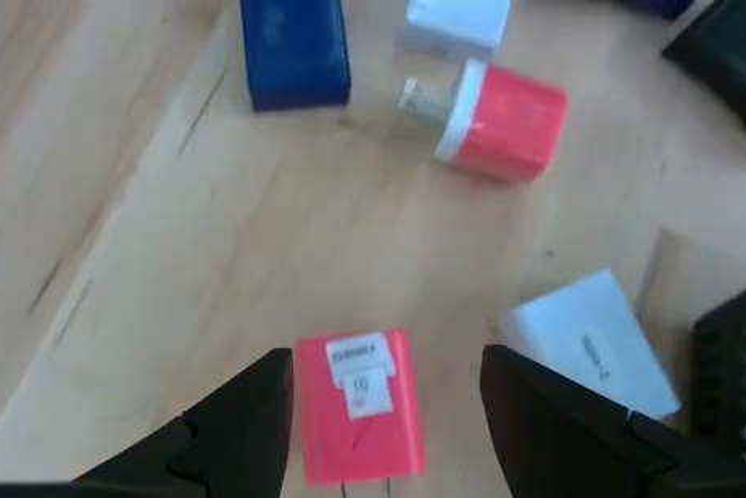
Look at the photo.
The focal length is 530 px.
Aligning the claw with the white adapter at pixel column 455, row 26 in the gripper frame takes 1 inch right and 3 inches up.
Depth aside, aligning with the red charger at pixel column 505, row 113 needs a move of 1 inch right and 2 inches up.
The red charger at pixel column 505, row 113 sits 6 inches from the camera.
The along-axis distance from the fingertips to the white adapter at pixel column 455, row 26 works out to 4 inches.
